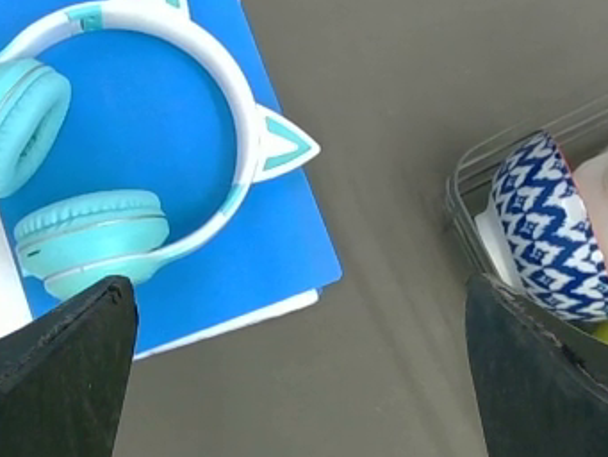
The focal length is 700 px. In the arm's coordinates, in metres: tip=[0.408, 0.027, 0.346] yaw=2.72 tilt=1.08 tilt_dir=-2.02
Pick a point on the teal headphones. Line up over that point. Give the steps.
Teal headphones: at (4, 108)
Where the gripper would land: (282, 332)
Gap right in the image ≈ -0.158 m
Gap up in the image ≈ 0.123 m
Image right, in the arm's axes = (cos(yaw), sin(yaw)) = (cos(2.72), sin(2.72)) = (-0.912, 0.409)
Image up, in the arm's axes = (-sin(yaw), cos(yaw)) = (-0.409, -0.912)
Move = gap right × image right + gap up × image up = -0.158 × (-0.912, 0.409) + 0.123 × (-0.409, -0.912) = (0.094, -0.177) m
Goal = tip + move = (0.408, 0.027) + (0.094, -0.177) = (0.502, -0.150) m
Length of the move = √(0.094² + (-0.177)²) = 0.200 m
Lined up before the move (within 0.02 m)? 0.200 ≥ 0.02, so no
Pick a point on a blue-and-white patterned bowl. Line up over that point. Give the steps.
Blue-and-white patterned bowl: at (551, 245)
Where the gripper would land: (282, 332)
Gap right in the image ≈ 0.140 m
Gap up in the image ≈ 0.041 m
Image right, in the arm's axes = (cos(yaw), sin(yaw)) = (cos(2.72), sin(2.72)) = (-0.912, 0.409)
Image up, in the arm's axes = (-sin(yaw), cos(yaw)) = (-0.409, -0.912)
Move = gap right × image right + gap up × image up = 0.140 × (-0.912, 0.409) + 0.041 × (-0.409, -0.912) = (-0.144, 0.020) m
Goal = tip + move = (0.408, 0.027) + (-0.144, 0.020) = (0.264, 0.047) m
Length of the move = √((-0.144)² + 0.020²) = 0.145 m
Lined up before the move (within 0.02 m)? 0.145 ≥ 0.02, so no
